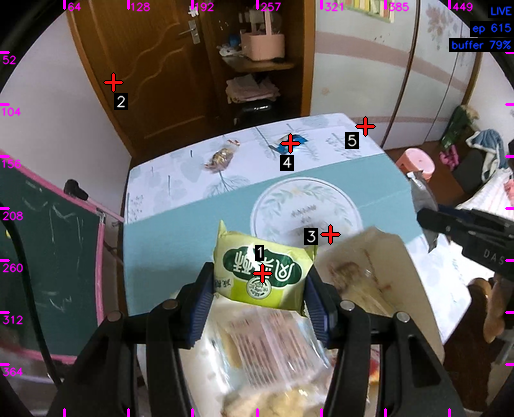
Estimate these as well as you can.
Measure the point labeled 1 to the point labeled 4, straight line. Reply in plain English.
Estimated: 0.377 metres.
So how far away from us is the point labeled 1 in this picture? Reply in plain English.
That's 0.095 metres.
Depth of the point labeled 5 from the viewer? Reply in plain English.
Looks like 1.061 metres.
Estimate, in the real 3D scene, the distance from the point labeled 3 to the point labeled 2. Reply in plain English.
~1.551 metres
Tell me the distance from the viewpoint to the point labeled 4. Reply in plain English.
About 0.411 metres from the camera.
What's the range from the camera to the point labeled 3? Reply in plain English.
That's 0.316 metres.
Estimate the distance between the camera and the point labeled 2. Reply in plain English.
It's roughly 0.846 metres from the lens.
